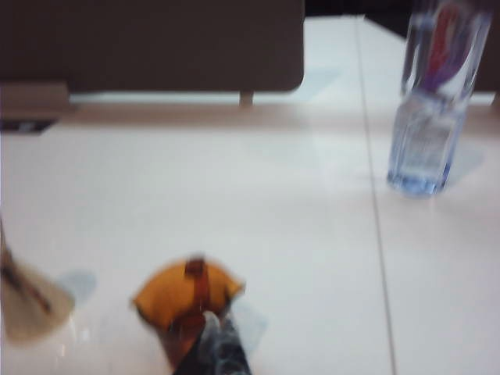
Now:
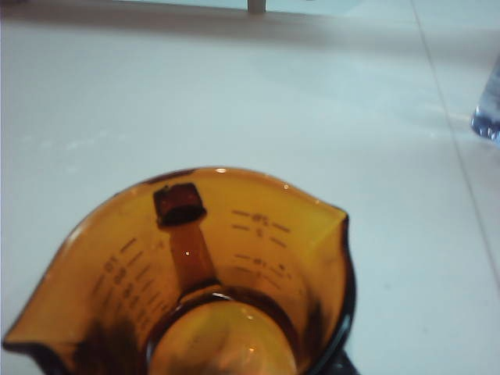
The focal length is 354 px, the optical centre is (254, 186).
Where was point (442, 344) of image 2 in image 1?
[348, 305]
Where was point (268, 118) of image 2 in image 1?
[256, 187]
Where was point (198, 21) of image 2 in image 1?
[205, 117]
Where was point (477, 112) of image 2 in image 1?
[387, 173]
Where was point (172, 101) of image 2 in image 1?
[194, 181]
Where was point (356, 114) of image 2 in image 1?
[313, 180]
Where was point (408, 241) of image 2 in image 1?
[336, 256]
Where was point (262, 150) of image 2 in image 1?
[253, 209]
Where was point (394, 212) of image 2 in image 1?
[330, 240]
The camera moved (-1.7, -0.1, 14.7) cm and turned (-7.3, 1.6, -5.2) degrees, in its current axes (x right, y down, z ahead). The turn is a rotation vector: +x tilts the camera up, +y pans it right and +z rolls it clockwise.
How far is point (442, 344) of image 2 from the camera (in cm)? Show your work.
Match in image 1: (348, 305)
Lens distortion: small
With the camera's turn undone = (348, 305) rotated by (7.3, -1.6, 5.2) degrees = (326, 263)
Disparity in x = 326 − 442 = -116 px
Pixels from centre = 326 − 254 = 72 px
Depth = (focal length × move right − pixels from centre × move ahead) / disparity = (354 × (-1.7) − 72 × 14.7) / (-116) = (-601.8 − 1058.4) / (-116) = -1660.2 / (-116) = 14.3 cm
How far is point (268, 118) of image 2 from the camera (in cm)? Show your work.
Match in image 1: (256, 187)
Lens distortion: small
With the camera's turn undone = (256, 187) rotated by (7.3, -1.6, 5.2) degrees = (248, 141)
Disparity in y = 141 − 118 = 23 px
Pixels from centre = 141 − 186 = -45 px
Depth = (focal length × move down − pixels from centre × move ahead) / disparity = (354 × (-0.1) − (-45) × 14.7) / 23 = (-35.4 − (-661.5)) / 23 = 626.1 / 23 = 27.2 cm
